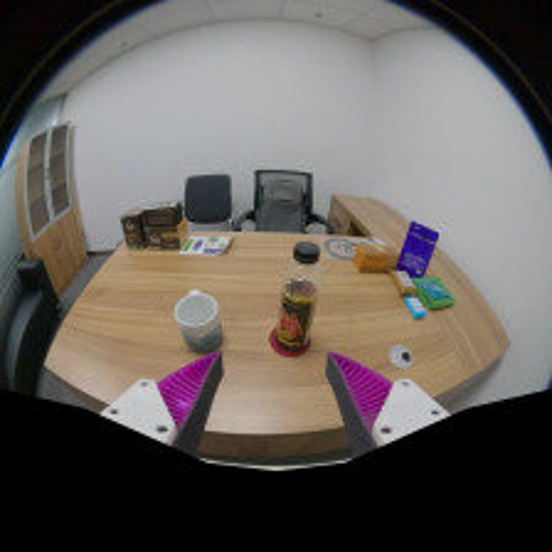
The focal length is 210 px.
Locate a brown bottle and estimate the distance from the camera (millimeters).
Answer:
[296, 306], 359 millimeters

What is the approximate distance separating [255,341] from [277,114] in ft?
5.82

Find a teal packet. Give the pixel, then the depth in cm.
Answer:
[434, 294], 57.0 cm

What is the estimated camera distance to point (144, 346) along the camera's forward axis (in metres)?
0.40

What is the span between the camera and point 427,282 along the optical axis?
2.075 feet

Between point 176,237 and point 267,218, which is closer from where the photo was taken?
point 176,237

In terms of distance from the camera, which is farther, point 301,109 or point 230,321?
point 301,109

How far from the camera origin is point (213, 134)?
1480 mm

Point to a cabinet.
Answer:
[48,193]

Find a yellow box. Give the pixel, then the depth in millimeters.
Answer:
(375, 257), 661 millimeters

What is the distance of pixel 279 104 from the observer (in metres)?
1.38

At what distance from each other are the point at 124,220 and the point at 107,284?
0.875 ft

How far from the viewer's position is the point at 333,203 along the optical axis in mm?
1543

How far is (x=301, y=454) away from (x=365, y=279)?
2.565ft

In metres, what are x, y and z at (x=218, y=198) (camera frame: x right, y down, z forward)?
(-0.463, -0.597, 1.567)

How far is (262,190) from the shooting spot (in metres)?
1.45

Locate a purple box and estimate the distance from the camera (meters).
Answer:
(417, 245), 0.647 meters

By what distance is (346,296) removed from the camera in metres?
0.59

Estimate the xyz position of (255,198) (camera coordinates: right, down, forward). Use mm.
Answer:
(-160, -547, 1470)

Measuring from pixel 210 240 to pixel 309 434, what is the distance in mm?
735

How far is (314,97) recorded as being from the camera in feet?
4.38

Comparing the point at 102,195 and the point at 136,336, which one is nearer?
the point at 136,336

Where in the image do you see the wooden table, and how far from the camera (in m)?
(149, 309), 0.493 m
